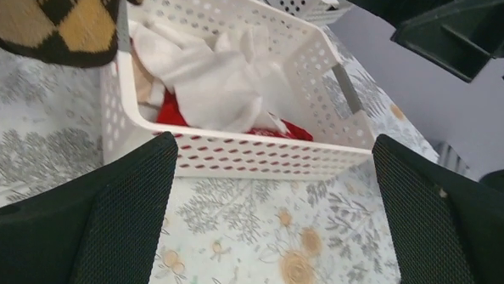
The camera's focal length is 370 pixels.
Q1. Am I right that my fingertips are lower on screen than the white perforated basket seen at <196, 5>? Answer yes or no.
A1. Yes.

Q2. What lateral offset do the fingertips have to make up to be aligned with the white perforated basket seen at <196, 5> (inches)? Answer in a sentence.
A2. Measured sideways from the fingers, the position of the white perforated basket seen at <196, 5> is 3.8 inches to the left.

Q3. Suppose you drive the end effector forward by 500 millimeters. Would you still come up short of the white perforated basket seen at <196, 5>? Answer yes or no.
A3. No

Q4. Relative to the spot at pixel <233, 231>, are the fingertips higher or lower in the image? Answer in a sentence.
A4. In the image, the fingertips appear higher than the spot at pixel <233, 231>.

